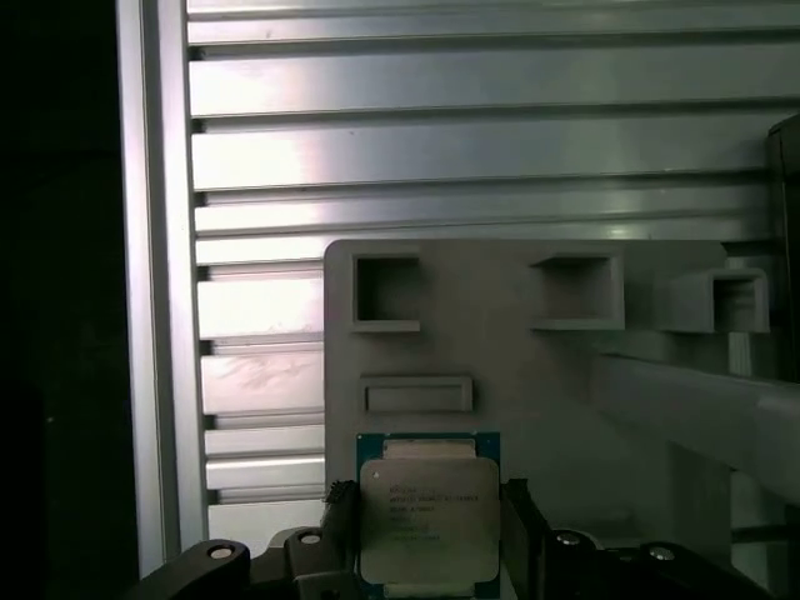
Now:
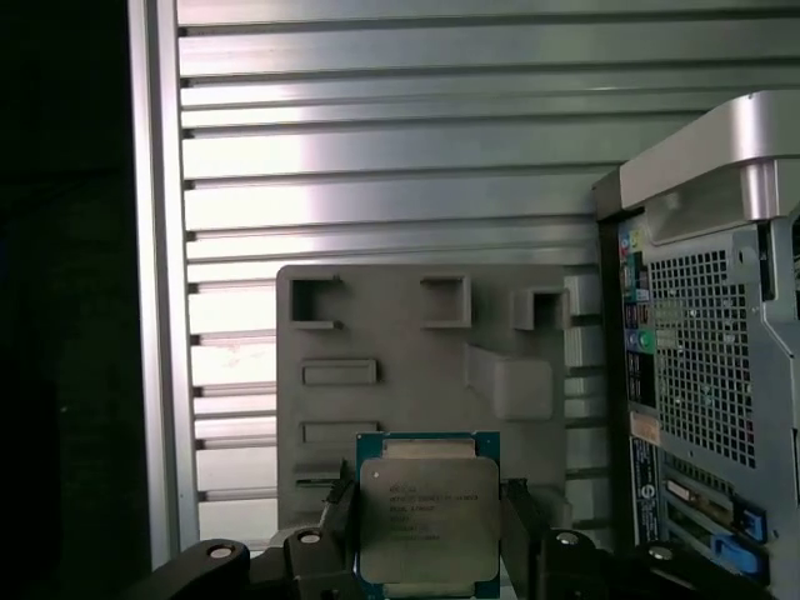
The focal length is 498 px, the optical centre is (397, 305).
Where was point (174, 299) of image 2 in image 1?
[176, 288]
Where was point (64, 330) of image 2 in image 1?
[51, 332]
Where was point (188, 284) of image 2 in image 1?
[196, 267]
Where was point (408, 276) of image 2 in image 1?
[517, 256]
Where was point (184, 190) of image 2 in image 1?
[191, 134]
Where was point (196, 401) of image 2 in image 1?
[208, 435]
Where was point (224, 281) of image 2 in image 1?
[246, 264]
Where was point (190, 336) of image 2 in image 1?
[199, 342]
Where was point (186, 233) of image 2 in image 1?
[194, 194]
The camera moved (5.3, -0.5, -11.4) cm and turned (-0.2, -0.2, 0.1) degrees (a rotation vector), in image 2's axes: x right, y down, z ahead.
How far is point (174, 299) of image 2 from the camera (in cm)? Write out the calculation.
Same point in image 1: (176, 288)
Lens distortion: small
Corrected for the turn = (176, 288) rotated by (0.2, 0.2, -0.1) degrees = (178, 287)
Shift in y = 287 - 299 = -12 px
Pixels from centre = 287 - 305 = -18 px
Depth = (focal length * move down - pixels from centre * move ahead) / shift = (498 * (-0.5) - (-18) * (-11.4)) / (-12) = (-249 - 205.2) / (-12) = -454.2 / (-12) = 37.9 cm
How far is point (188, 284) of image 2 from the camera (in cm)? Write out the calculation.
Same point in image 1: (196, 267)
Lens distortion: small
Corrected for the turn = (196, 267) rotated by (0.2, 0.2, -0.1) degrees = (198, 266)
Shift in y = 266 - 284 = -18 px
Pixels from centre = 266 - 305 = -39 px
Depth = (focal length * move down - pixels from centre * move ahead) / shift = (498 * (-0.5) - (-39) * (-11.4)) / (-18) = (-249 - 444.6) / (-18) = -693.6 / (-18) = 38.5 cm
